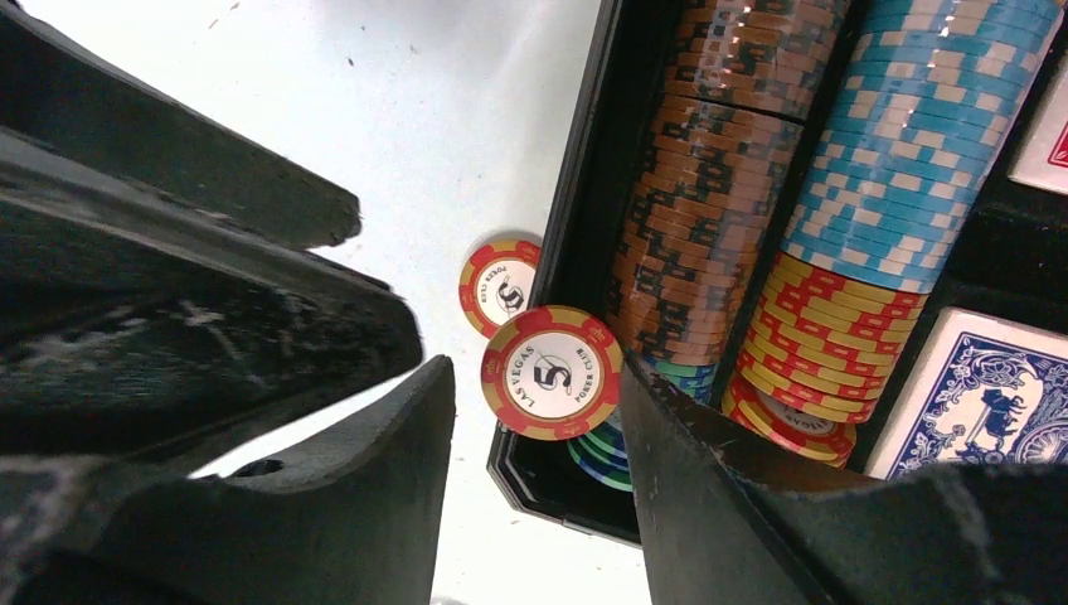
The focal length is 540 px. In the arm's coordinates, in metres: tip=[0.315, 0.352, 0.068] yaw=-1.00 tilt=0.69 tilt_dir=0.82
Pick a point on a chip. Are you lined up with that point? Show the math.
Chip: at (554, 353)
Where the gripper would land if lowered vertically: (536, 366)
Gap right in the picture ≈ 0.005 m
Gap up in the picture ≈ 0.005 m
Picture right, in the arm's axes = (cos(yaw), sin(yaw)) = (cos(-1.00), sin(-1.00)) = (0.540, -0.841)
Picture up, in the arm's axes = (-sin(yaw), cos(yaw)) = (0.841, 0.540)
Move = gap right × picture right + gap up × picture up = 0.005 × (0.540, -0.841) + 0.005 × (0.841, 0.540) = (0.007, -0.002) m
Goal = tip + move = (0.315, 0.352) + (0.007, -0.002) = (0.322, 0.350) m
Distance to move = √(0.007² + (-0.002)²) = 0.007 m
Lined up (within 0.02 m)? 0.007 < 0.02, so yes
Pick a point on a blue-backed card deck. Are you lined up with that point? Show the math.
Blue-backed card deck: at (980, 410)
Where the gripper would land if lowered vertically: (536, 366)
Gap right in the picture ≈ 0.126 m
Gap up in the picture ≈ -0.015 m
Picture right, in the arm's axes = (cos(yaw), sin(yaw)) = (cos(-1.00), sin(-1.00)) = (0.540, -0.841)
Picture up, in the arm's axes = (-sin(yaw), cos(yaw)) = (0.841, 0.540)
Move = gap right × picture right + gap up × picture up = 0.126 × (0.540, -0.841) + (-0.015) × (0.841, 0.540) = (0.055, -0.114) m
Goal = tip + move = (0.315, 0.352) + (0.055, -0.114) = (0.370, 0.238) m
Distance to move = √(0.055² + (-0.114)²) = 0.127 m
Lined up (within 0.02 m)? 0.127 ≥ 0.02, so no
